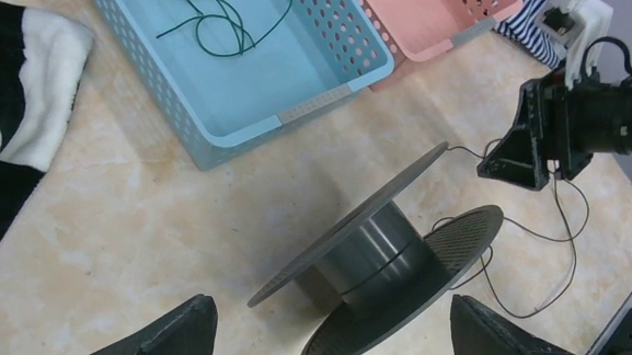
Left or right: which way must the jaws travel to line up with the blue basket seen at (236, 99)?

left

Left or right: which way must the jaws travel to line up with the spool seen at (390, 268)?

right

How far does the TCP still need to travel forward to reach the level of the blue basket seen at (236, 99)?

13.2in

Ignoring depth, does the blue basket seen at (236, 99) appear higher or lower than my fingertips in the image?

higher

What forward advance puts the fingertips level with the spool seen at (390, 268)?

5.0in

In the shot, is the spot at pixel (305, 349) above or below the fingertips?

below

